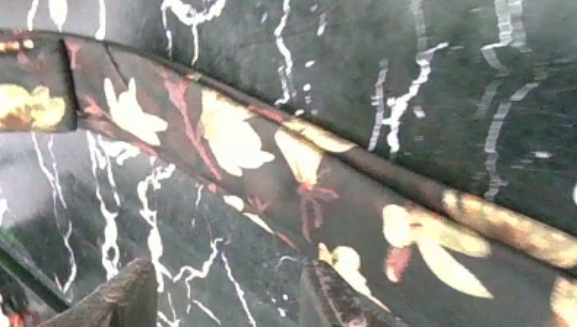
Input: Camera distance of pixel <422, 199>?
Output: 17.4 cm.
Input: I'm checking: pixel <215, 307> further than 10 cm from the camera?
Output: Yep.
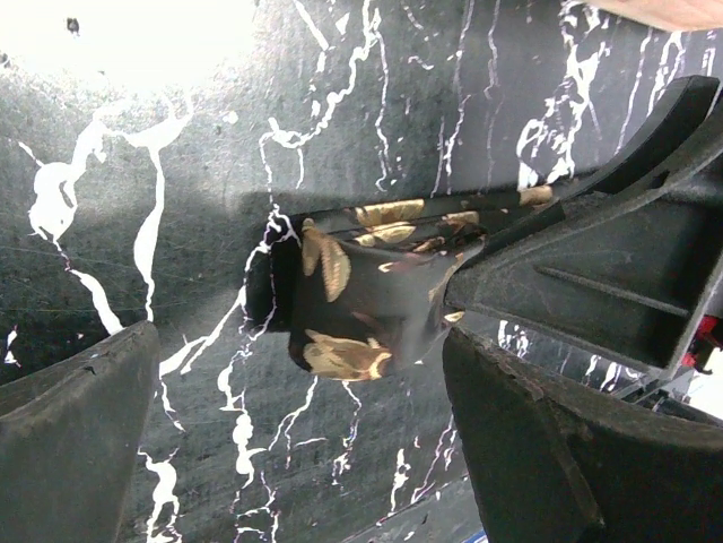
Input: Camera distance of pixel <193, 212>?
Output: 15.0 cm.
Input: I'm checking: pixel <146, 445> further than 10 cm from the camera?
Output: Yep.
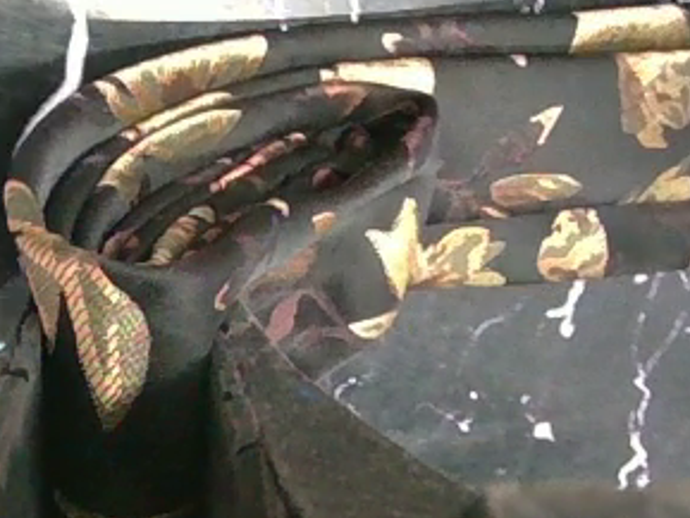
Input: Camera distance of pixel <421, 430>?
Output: 24.3 cm.
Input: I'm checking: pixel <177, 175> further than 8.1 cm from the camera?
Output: Yep.
